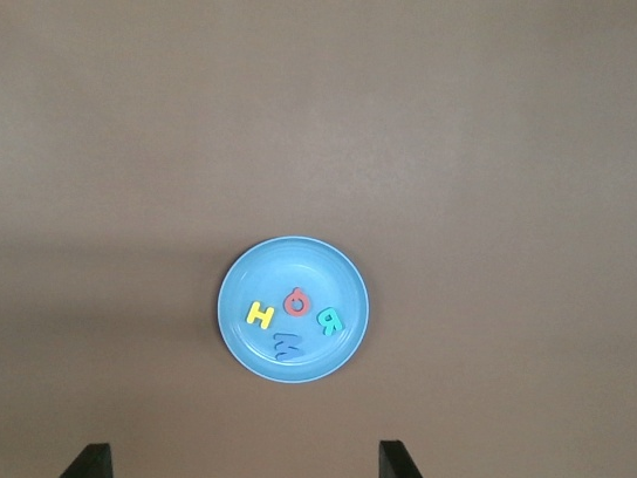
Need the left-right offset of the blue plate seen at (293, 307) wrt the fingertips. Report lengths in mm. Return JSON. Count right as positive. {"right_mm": 37}
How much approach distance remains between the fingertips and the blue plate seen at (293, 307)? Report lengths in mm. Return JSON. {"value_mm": 443}
